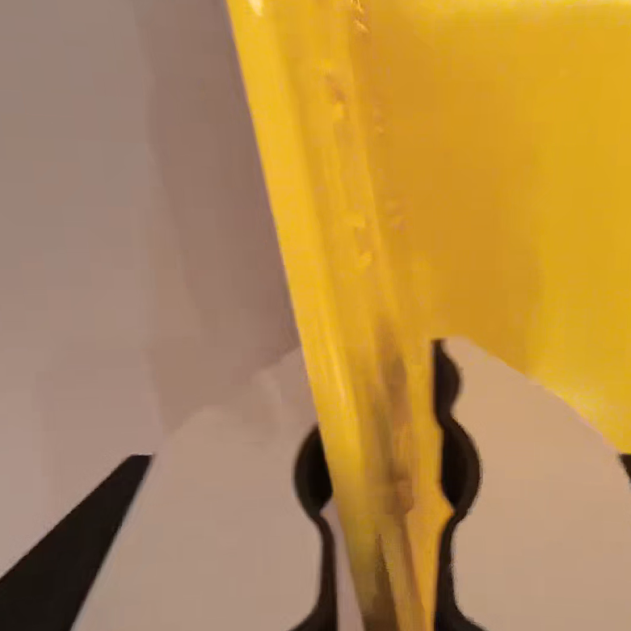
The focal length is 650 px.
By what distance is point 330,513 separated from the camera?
0.197 metres

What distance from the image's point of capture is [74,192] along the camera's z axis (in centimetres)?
19.2

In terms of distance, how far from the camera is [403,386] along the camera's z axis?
0.140m

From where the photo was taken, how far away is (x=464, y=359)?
0.113 meters

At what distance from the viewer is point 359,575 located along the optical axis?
0.095 m

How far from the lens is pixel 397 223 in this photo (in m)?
0.178

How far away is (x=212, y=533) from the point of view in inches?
3.16
